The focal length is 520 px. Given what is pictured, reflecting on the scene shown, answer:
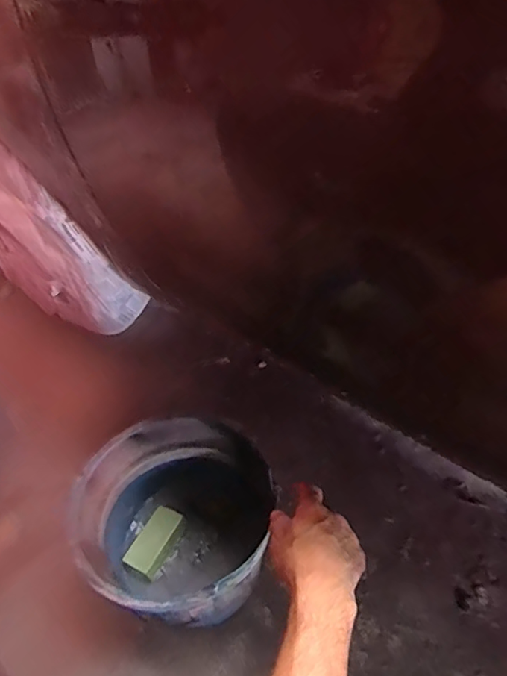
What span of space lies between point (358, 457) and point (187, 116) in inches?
34.18

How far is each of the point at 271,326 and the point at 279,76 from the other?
22.70 inches

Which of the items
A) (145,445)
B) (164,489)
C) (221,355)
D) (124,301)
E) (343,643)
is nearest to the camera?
(343,643)

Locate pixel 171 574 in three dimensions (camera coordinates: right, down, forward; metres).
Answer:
(-0.116, 0.338, 0.737)

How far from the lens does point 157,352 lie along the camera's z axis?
1215mm

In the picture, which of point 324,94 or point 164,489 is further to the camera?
point 324,94

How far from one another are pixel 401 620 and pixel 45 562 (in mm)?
531

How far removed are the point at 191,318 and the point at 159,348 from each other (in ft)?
0.34

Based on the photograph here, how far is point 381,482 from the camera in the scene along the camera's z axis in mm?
898

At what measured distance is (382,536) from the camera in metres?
0.84

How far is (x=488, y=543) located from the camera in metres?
0.82

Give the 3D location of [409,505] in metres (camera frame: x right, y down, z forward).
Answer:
(0.262, 0.281, 0.866)

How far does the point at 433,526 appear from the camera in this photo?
0.84 m

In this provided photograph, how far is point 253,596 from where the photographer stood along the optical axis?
741 mm

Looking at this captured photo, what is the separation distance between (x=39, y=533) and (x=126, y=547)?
0.15m

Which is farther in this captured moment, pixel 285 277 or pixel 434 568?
pixel 285 277

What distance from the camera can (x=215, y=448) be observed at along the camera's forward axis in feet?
2.66

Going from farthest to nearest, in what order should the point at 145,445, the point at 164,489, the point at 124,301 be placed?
the point at 124,301 > the point at 164,489 > the point at 145,445

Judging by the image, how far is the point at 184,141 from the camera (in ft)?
4.07

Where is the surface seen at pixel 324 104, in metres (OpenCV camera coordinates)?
(0.158, -0.516, 1.144)

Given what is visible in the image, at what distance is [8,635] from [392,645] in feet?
1.76

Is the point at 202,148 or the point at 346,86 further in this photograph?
the point at 202,148

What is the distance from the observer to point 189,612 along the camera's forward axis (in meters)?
0.57
